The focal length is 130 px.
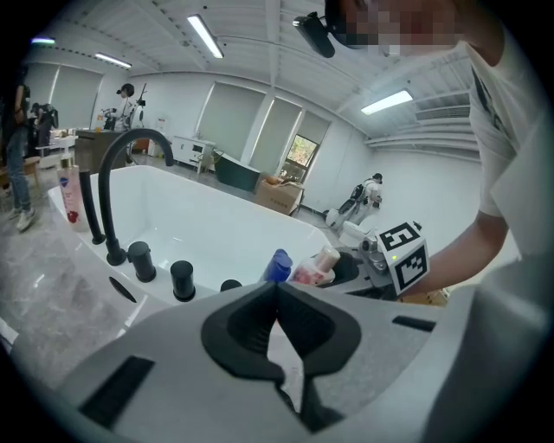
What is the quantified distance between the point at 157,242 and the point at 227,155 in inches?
123.14

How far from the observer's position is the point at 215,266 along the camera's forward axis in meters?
0.85

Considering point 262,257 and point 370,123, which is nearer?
point 262,257

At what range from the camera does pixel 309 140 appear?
315.9 centimetres

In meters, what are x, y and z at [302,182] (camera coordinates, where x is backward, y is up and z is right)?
(-3.560, 1.064, 0.730)

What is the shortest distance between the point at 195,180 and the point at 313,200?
121.62 inches

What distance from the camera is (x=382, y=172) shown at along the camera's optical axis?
2684mm

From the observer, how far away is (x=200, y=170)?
2932 millimetres

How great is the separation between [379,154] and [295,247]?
3907mm

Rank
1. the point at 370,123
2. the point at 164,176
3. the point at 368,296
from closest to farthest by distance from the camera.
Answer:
the point at 368,296 → the point at 164,176 → the point at 370,123

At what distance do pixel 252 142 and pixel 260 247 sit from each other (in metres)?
3.15

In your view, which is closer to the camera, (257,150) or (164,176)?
(164,176)

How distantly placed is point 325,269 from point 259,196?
231.3cm

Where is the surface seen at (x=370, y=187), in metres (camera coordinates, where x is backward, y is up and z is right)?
(-2.472, 0.718, 2.077)

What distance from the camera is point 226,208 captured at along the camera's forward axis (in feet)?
2.78

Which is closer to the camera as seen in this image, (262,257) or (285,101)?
(262,257)

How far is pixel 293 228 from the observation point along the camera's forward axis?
2.976 ft

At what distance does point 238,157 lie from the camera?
3.26 m

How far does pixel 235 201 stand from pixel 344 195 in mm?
3633

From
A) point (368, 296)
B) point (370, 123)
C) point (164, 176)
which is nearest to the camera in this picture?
point (368, 296)

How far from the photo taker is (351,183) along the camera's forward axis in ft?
11.35

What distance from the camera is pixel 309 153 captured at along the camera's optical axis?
10.885 feet

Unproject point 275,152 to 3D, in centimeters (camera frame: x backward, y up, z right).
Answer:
(-325.6, 179.4, -2.4)
